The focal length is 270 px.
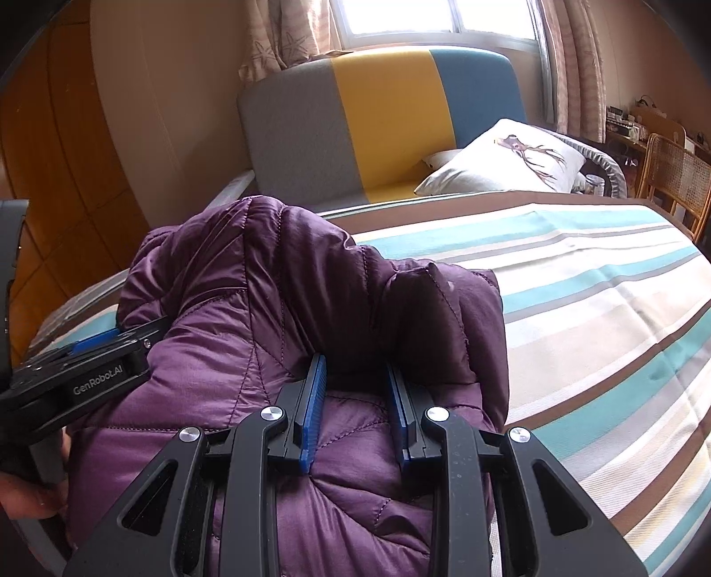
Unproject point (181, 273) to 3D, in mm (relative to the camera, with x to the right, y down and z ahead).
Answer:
(-110, -14, 144)

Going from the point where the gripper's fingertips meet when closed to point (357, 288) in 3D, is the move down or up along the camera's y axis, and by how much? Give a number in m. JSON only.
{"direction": "up", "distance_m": 0.040}

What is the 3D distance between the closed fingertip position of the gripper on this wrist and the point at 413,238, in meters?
0.177

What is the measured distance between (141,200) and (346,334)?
177.5cm

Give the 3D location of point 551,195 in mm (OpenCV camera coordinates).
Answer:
(280, -146, 300)

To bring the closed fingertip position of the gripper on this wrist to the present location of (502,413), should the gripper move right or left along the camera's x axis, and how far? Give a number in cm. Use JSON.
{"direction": "right", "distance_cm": 6.1}

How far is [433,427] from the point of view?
0.073 meters

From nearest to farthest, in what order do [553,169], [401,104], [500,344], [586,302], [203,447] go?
1. [203,447]
2. [500,344]
3. [586,302]
4. [553,169]
5. [401,104]

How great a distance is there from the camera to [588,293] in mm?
171

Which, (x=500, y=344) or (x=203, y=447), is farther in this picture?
(x=500, y=344)

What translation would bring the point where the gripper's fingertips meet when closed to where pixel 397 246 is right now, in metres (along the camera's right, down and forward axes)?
(0.038, -0.086, 0.135)

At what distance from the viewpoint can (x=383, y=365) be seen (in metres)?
0.114

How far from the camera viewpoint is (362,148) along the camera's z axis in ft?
2.805

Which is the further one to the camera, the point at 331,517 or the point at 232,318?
the point at 232,318

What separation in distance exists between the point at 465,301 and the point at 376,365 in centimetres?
4.8

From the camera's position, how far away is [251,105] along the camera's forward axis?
2.502 ft

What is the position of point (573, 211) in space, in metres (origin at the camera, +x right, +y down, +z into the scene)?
(0.287, -0.113, 0.262)

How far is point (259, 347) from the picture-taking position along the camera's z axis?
11.5 cm

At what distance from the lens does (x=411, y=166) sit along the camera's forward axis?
2.932ft

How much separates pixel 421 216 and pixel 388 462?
0.897 feet

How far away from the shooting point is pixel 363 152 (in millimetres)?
861

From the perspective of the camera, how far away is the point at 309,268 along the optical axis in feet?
0.393

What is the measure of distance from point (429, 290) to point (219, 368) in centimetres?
9.2

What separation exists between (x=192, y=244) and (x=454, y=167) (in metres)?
0.608

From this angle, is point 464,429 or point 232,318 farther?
point 232,318

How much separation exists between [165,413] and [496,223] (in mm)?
320

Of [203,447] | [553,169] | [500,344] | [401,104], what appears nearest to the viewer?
[203,447]
